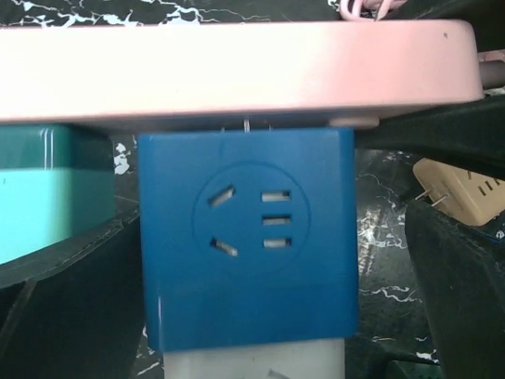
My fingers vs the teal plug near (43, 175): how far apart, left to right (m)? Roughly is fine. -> Something like 0.06 m to the left.
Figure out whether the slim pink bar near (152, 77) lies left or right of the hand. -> That's left.
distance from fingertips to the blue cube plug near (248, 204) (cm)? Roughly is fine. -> I'd put it at 5 cm.
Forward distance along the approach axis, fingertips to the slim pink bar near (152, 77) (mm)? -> Approximately 5 mm.
